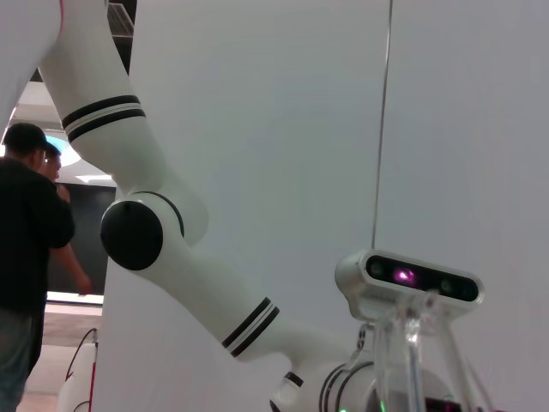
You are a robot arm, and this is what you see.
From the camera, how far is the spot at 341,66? 755 mm
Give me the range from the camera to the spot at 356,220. 732 mm
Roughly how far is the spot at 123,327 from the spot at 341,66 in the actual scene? 482 mm
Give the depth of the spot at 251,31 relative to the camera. 761 mm
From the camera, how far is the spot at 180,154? 737 mm
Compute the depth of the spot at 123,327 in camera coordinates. 724 mm
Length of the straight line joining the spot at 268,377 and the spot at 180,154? 335 mm
